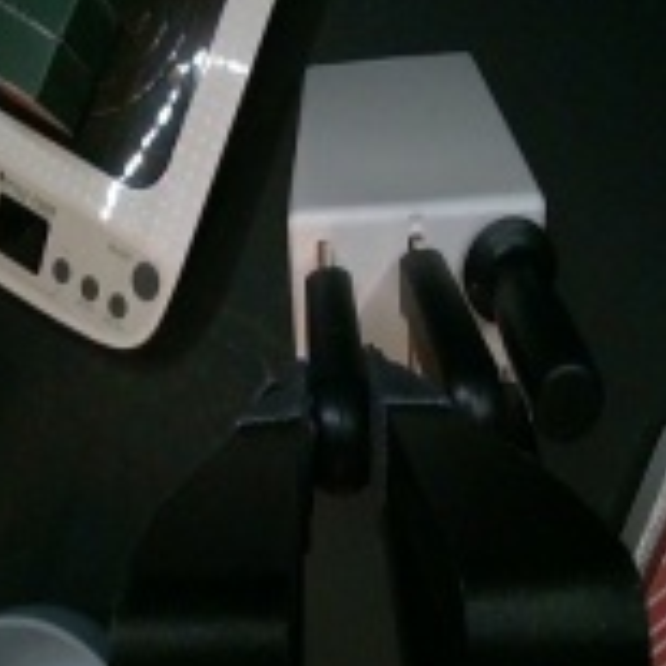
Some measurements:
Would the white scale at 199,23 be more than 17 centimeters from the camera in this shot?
Yes
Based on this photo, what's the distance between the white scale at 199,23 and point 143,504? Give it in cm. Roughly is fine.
They're about 18 centimeters apart.
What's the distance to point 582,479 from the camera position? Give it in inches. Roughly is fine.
Approximately 13 inches.
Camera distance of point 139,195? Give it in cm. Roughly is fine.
31 centimeters, roughly.
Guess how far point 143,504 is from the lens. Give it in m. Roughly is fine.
That's 0.33 meters.
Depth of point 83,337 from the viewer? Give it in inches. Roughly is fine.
I'd say 13 inches.
